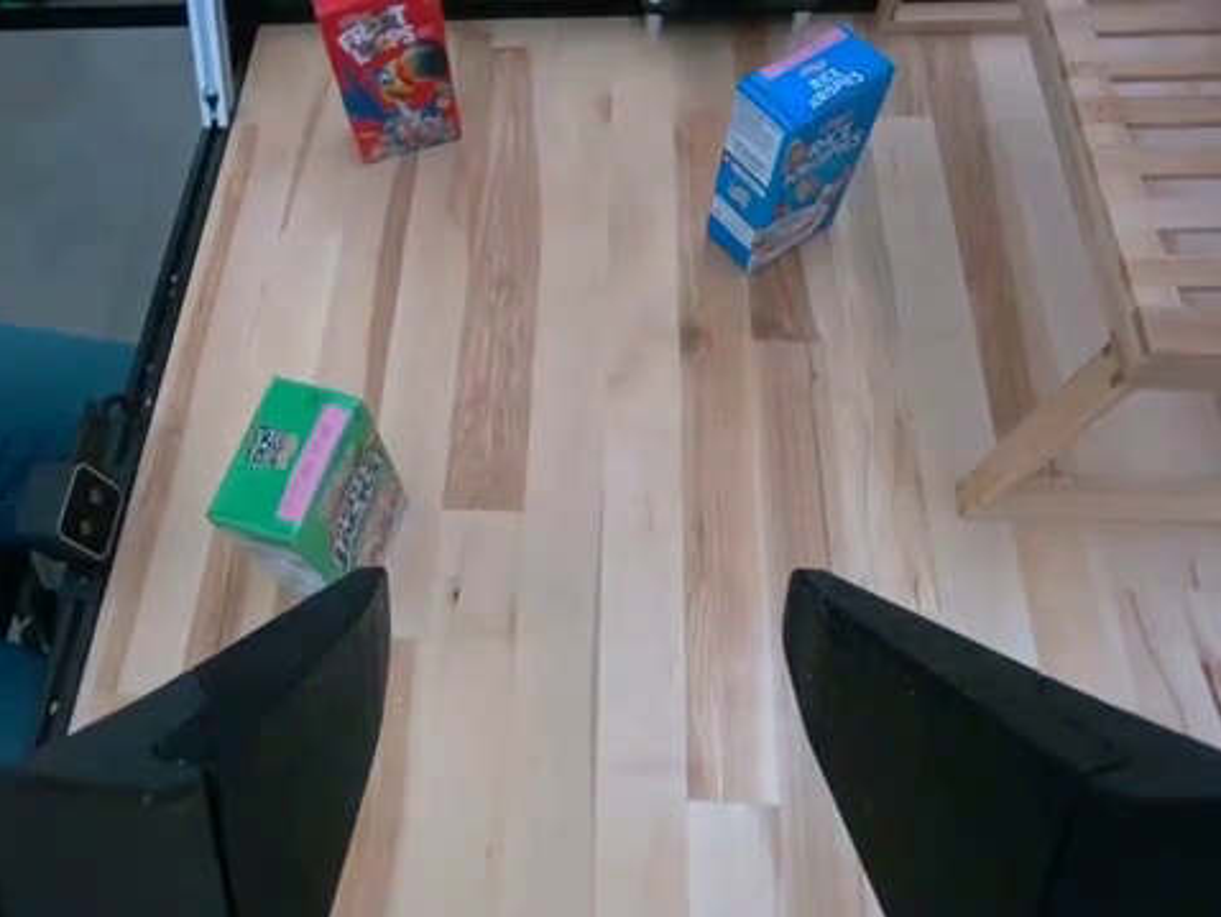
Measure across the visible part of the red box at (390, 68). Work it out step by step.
Physical size ≈ 7.2 cm
Edge pixels: (337, 83), (445, 53)
Size in the image = √((445 − 337)² + (83 − 53)²) = 112 px
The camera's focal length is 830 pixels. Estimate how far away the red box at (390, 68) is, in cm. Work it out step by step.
Distance from the camera = focal length × physical size ÷ size in the image = 830 × 7.2 ÷ 112 = 53.4 cm
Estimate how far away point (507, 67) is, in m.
0.619
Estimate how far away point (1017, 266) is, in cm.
51.5
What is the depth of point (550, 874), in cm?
38.5
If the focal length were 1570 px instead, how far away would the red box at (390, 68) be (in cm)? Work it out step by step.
Distance from the camera = focal length × physical size ÷ size in the image = 1570 × 7.2 ÷ 112 = 100.9 cm
